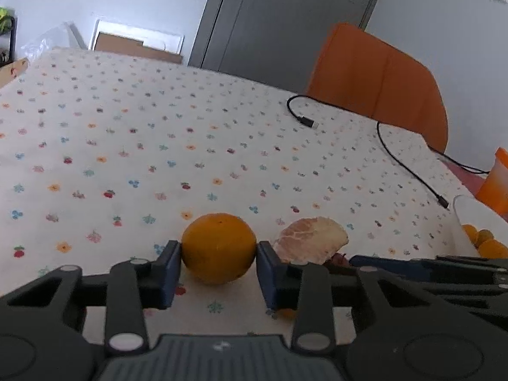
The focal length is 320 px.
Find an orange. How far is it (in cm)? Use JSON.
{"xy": [217, 249], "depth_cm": 14.3}
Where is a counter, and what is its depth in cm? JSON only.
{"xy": [137, 143], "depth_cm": 25.7}
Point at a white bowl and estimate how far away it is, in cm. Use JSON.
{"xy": [482, 224], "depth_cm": 30.8}
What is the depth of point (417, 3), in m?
1.16
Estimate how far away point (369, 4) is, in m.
1.48
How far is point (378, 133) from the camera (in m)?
0.48
